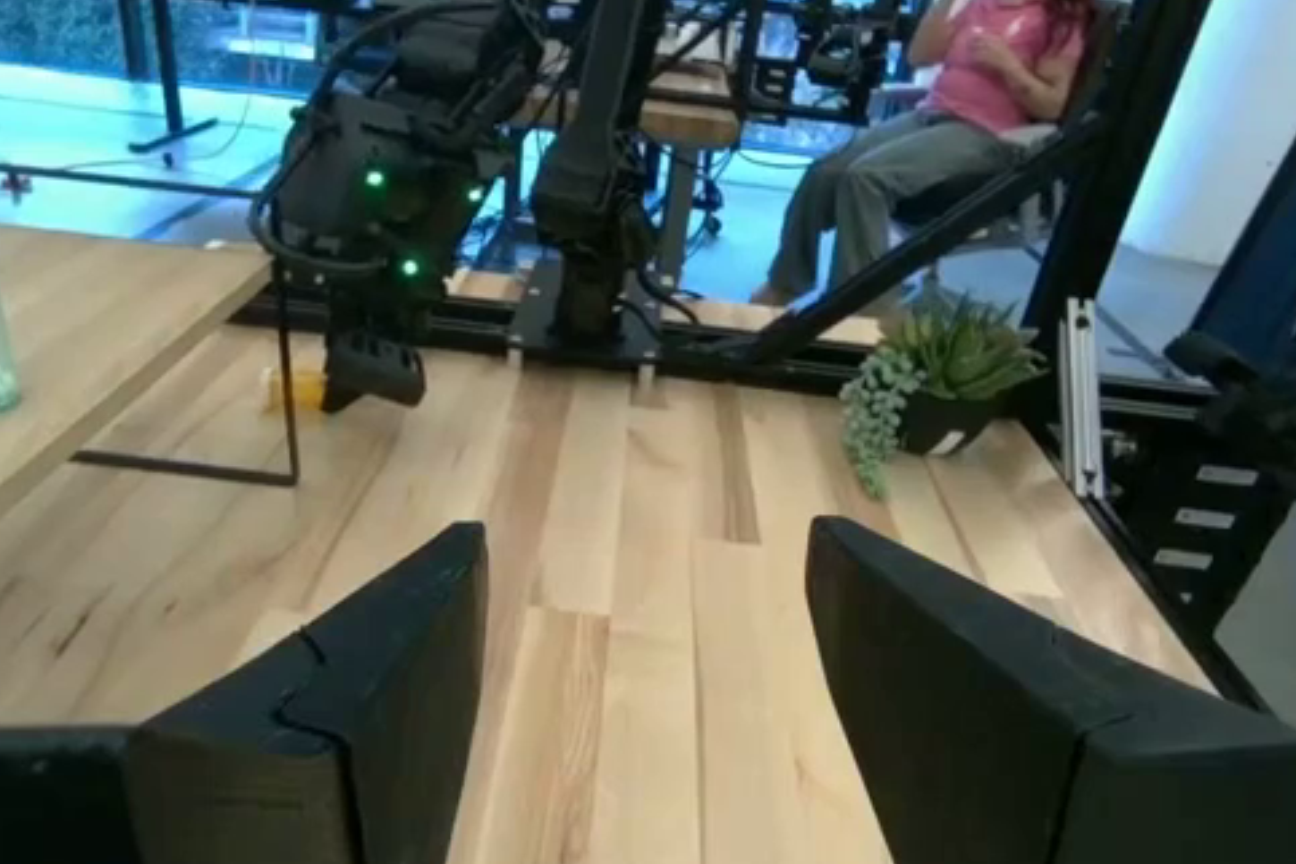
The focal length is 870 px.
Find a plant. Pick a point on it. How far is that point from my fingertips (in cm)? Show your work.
Where the fingertips would meet: pixel (647, 560), depth ≈ 11.0 cm
Plant: pixel (953, 355), depth ≈ 60.0 cm
Ahead = object depth - fingertip depth = 60.0 - 11.0 = 49.0 cm
Right of the fingertips ≈ 25.8 cm
Down from the fingertips ≈ -5.5 cm
Distance = √(ahead² + right² + down²) = √(49.0² + 25.8² + (-5.5)²) = 55.6 cm
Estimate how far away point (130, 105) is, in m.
3.961
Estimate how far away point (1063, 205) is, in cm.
64.7
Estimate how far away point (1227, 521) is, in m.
0.725
